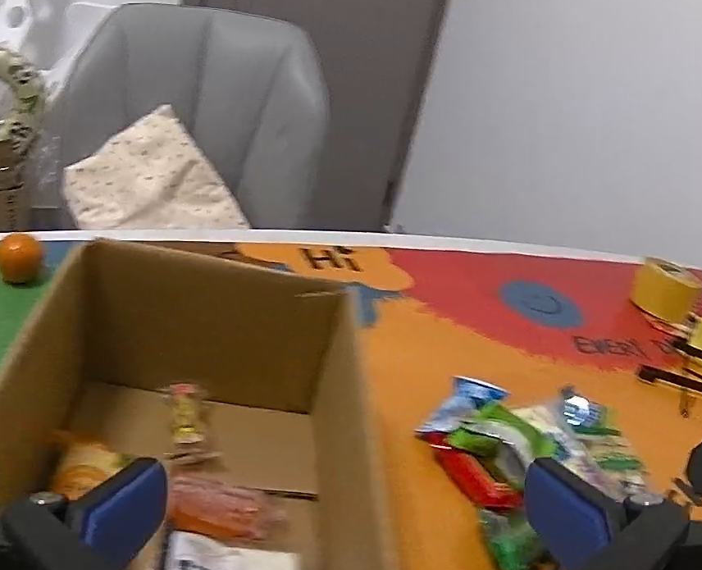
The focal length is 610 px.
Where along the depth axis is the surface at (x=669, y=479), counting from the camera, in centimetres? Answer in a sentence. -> The surface at (x=669, y=479) is at a depth of 40.5 cm.
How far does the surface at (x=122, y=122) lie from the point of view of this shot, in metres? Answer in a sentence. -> The estimated depth of the surface at (x=122, y=122) from the camera is 1.003 m.
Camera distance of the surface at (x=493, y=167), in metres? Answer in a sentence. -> The surface at (x=493, y=167) has a depth from the camera of 1.716 m.
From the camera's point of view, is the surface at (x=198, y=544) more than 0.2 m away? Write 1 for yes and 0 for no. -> 1
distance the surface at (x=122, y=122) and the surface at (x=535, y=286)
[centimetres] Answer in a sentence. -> As the crow flies, the surface at (x=122, y=122) to the surface at (x=535, y=286) is 75.8 cm.
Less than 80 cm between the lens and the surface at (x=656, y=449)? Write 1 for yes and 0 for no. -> 1
